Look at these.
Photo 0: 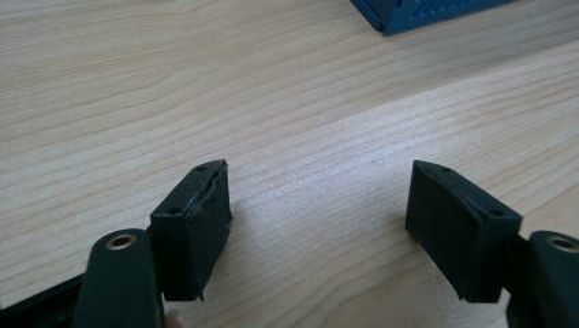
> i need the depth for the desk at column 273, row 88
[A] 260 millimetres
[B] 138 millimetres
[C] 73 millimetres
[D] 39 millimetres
B
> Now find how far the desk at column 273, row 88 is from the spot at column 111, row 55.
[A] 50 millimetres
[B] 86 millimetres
B
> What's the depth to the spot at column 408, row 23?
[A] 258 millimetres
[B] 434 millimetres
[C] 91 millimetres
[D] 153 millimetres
D
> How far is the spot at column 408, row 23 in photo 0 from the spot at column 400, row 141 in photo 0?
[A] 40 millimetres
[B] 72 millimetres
B
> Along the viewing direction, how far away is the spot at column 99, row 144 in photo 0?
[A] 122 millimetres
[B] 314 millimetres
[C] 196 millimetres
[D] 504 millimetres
A
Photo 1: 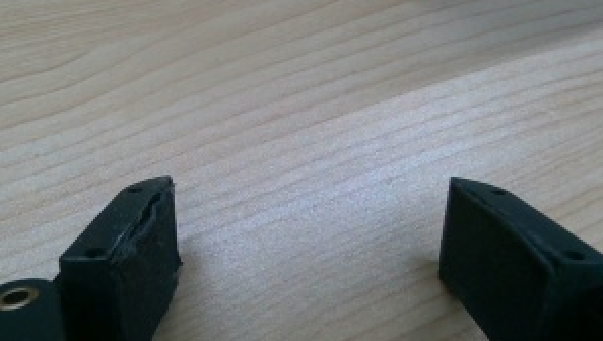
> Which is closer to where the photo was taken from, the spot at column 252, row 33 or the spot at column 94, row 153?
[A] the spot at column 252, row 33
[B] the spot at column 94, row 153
B
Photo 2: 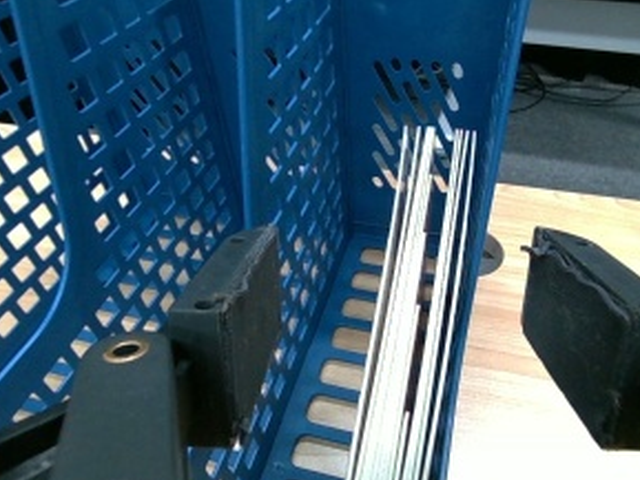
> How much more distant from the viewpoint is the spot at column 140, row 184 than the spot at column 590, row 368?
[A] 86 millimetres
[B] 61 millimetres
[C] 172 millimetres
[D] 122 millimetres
C
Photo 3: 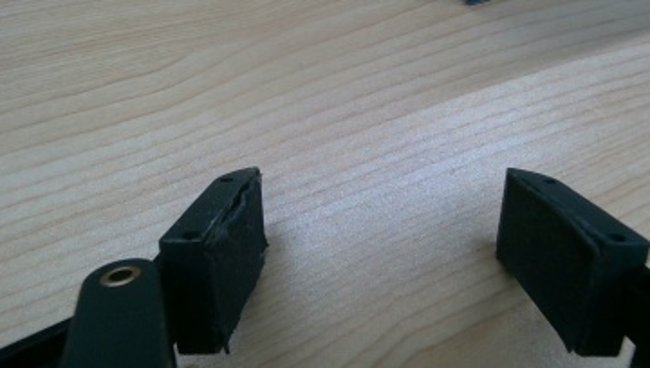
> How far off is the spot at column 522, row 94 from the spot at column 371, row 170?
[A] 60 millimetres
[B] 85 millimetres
A
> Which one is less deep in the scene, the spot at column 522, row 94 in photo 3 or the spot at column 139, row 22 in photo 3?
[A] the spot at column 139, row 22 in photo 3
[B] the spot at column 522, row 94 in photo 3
B
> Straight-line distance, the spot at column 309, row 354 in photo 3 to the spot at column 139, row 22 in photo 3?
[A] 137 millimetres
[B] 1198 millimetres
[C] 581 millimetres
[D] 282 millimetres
A
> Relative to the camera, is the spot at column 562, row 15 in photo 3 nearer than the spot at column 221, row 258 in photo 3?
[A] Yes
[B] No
B
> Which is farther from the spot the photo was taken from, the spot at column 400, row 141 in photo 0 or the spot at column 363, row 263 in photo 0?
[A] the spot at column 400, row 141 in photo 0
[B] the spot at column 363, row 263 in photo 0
A
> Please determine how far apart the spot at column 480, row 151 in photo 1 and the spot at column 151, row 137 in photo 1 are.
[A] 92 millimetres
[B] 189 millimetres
A
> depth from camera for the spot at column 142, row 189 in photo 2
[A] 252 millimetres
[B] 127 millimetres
A
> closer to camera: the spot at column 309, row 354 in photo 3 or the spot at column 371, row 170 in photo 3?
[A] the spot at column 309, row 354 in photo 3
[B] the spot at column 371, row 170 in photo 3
A
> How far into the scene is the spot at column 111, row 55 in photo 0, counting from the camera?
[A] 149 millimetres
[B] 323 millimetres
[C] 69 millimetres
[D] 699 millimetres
A
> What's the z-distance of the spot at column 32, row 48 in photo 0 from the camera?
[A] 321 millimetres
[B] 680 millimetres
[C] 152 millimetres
C
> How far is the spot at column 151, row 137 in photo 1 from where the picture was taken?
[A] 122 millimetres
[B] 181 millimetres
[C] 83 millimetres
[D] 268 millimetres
A
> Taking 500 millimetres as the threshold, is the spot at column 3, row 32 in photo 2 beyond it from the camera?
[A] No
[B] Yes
A
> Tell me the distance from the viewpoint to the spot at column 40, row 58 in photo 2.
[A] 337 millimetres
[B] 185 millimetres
B
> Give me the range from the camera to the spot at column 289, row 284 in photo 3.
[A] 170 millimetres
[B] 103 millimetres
B
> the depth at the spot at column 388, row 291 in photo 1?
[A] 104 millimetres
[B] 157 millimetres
A
